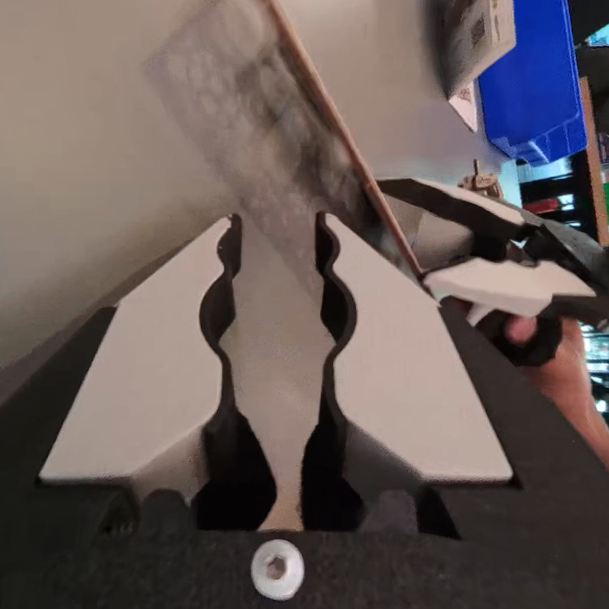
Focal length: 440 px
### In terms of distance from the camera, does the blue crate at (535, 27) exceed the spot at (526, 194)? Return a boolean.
false

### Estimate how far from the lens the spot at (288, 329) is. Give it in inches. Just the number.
7.7

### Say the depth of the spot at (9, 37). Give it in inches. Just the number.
4.1

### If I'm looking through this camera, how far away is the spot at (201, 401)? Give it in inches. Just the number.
2.9

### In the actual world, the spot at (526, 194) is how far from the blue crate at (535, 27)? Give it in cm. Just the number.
143.1

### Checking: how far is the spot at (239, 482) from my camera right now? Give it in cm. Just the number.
16.4

